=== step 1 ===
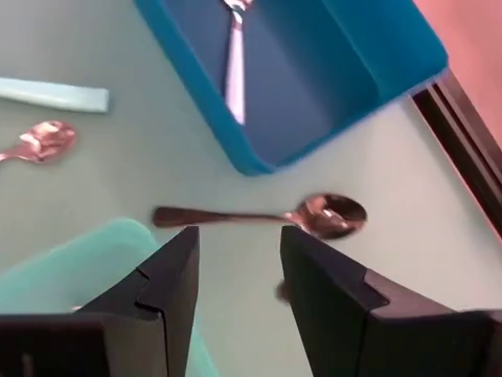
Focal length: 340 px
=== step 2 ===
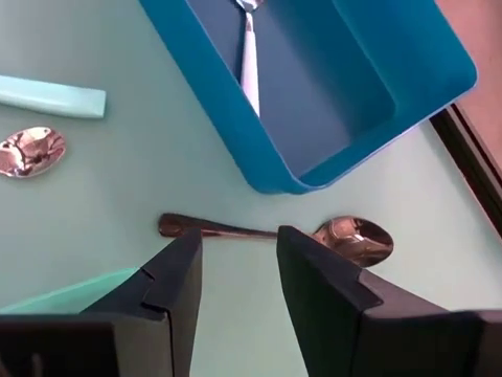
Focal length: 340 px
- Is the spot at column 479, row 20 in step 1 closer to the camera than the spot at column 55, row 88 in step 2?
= no
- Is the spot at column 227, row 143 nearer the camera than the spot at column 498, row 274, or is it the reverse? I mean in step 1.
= spot at column 227, row 143
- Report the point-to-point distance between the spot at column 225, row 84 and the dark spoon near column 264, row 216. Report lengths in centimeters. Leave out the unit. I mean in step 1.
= 11.6
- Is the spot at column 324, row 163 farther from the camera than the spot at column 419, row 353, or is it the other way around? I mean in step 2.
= spot at column 324, row 163
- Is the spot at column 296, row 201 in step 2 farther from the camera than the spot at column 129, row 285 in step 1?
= yes
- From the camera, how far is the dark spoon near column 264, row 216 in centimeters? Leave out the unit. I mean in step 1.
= 28.1
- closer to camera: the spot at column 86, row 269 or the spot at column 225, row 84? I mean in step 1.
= spot at column 86, row 269
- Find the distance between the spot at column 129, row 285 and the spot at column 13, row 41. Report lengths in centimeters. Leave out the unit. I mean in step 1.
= 28.6
